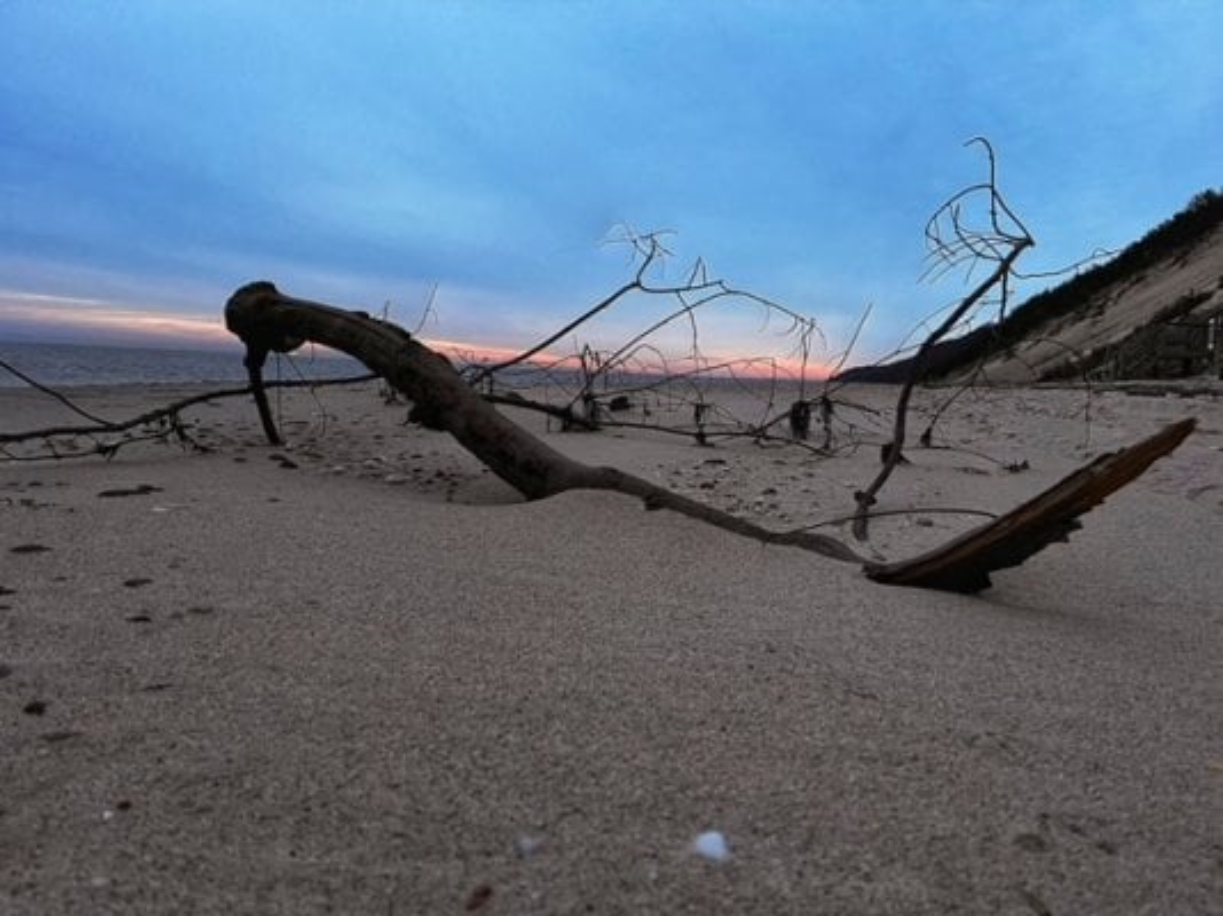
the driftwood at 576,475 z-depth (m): 1.61
